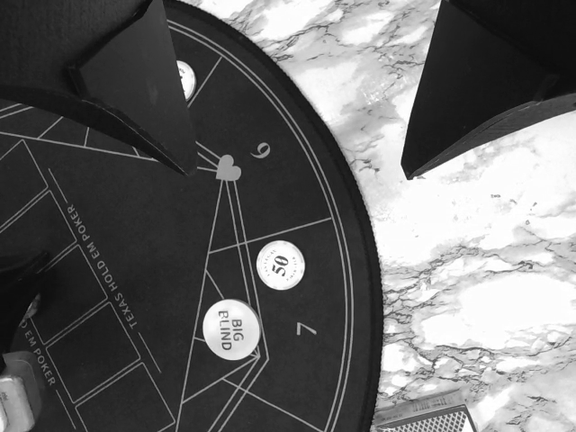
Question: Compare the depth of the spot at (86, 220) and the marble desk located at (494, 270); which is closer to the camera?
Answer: The marble desk located at (494, 270), it seems.

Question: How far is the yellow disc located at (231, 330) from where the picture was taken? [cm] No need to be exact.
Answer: Around 29 centimetres.

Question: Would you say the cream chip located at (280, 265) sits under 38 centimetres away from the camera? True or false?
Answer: true

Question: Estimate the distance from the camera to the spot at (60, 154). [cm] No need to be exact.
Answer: Around 34 centimetres.

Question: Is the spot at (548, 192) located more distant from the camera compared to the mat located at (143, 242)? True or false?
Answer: false

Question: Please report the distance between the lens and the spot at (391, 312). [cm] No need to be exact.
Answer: I'd say 27 centimetres.

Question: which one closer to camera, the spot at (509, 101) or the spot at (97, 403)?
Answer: The spot at (509, 101) is nearer the lens.

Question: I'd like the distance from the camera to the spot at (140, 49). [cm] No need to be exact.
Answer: 10 centimetres.

